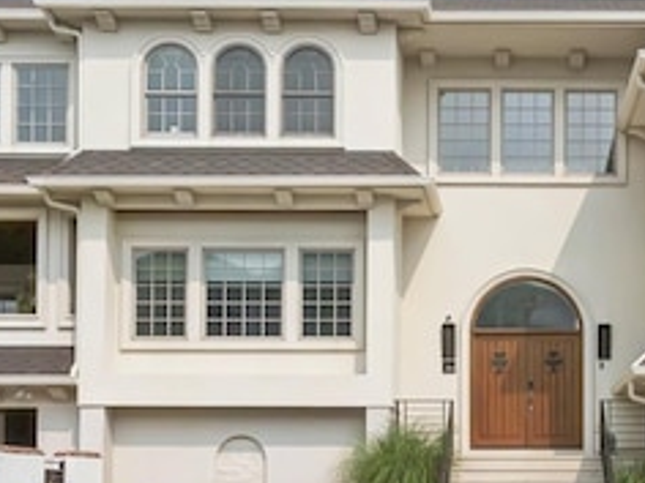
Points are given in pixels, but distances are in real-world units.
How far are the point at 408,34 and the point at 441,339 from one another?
4.98 meters

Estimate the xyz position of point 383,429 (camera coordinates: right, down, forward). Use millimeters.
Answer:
(938, 2899, 21502)

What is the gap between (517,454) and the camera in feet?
73.2

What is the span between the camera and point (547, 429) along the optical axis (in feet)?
75.0

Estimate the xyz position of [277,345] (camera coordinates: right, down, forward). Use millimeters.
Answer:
(-701, 1639, 22257)

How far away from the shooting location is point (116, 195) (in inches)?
870

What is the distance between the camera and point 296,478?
2210cm

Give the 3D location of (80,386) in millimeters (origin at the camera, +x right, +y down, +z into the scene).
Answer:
(-3698, 2248, 22092)

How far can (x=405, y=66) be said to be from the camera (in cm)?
2392

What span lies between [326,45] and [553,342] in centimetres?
606

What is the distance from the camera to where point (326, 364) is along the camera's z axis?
72.6 ft

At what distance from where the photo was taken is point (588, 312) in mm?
22857

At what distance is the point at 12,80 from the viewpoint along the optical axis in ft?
80.0

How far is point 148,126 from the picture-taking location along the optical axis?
22.9 metres

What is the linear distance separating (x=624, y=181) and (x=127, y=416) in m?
8.94

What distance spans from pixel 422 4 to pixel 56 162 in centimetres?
658

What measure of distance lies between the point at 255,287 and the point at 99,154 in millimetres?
3161

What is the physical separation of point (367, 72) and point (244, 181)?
9.16 ft
